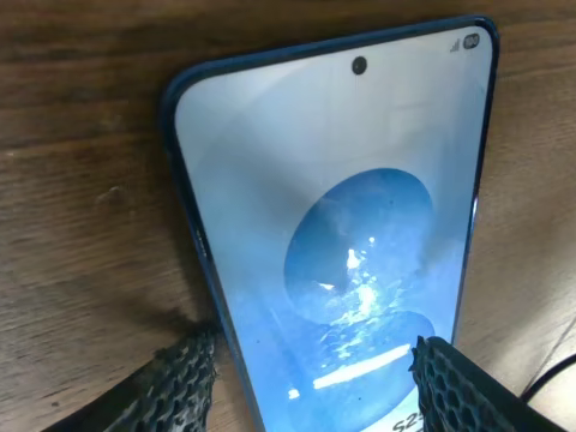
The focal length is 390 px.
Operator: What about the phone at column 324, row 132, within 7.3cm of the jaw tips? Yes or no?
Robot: yes
